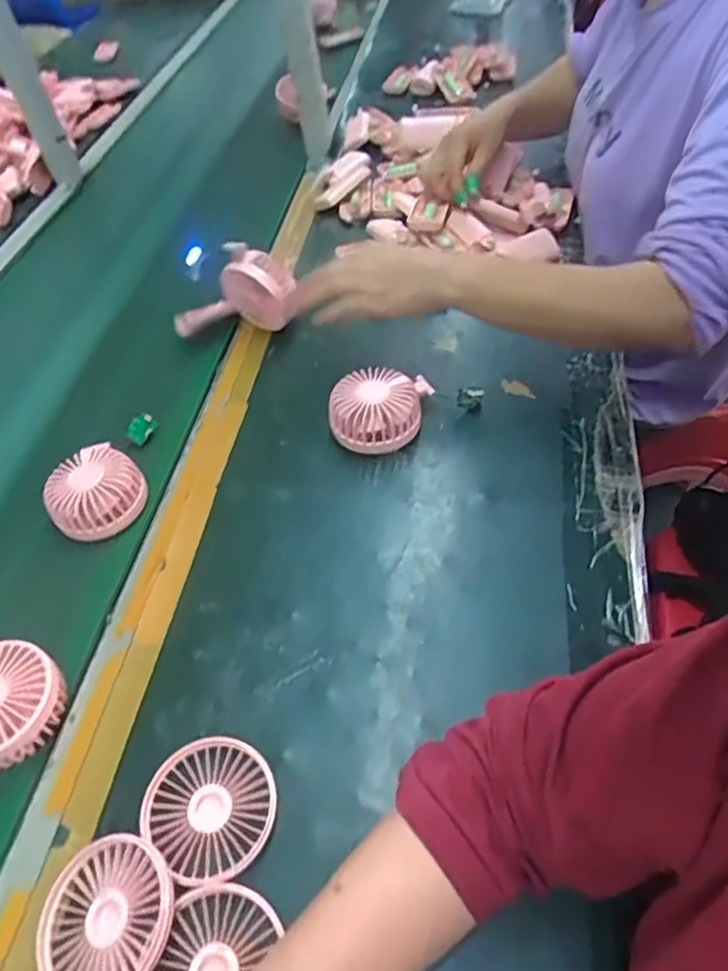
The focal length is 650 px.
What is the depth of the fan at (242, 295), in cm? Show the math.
Opposite edges: (174, 317), (290, 317)
Physical size ~ 13.4 cm
Size in the image = 290 - 174 = 116 px
Depth = focal length * physical size / size in the image = 650 * 13.4 / 116 = 75.1 cm
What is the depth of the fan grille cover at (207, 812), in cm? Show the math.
Opposite edges: (207, 737), (207, 884)
Physical size ~ 10.0 cm
Size in the image = 884 - 737 = 147 px
Depth = focal length * physical size / size in the image = 650 * 10.0 / 147 = 44.2 cm
